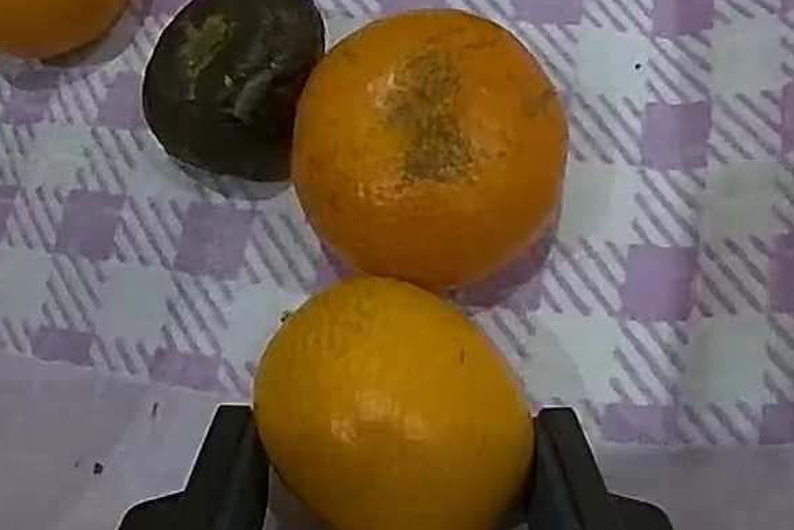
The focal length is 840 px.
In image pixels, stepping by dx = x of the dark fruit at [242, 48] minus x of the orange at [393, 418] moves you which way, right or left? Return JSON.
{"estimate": "left"}
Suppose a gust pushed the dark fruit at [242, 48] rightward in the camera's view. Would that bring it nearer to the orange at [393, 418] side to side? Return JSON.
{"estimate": "yes"}
